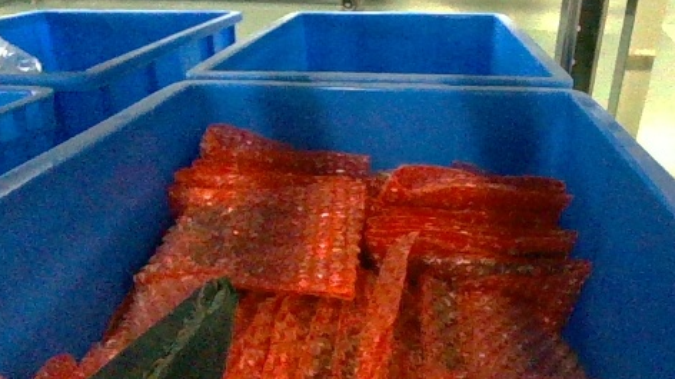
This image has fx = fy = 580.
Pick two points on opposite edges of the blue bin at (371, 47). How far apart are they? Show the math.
True size ≈ 34.6 cm
Edge pixels: (235, 44), (543, 51)
Apparent size = √((543 − 235)² + (51 − 44)²) = 308 px
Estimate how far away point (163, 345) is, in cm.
7.9
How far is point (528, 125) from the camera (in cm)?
49.2
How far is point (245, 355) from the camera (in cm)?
28.0
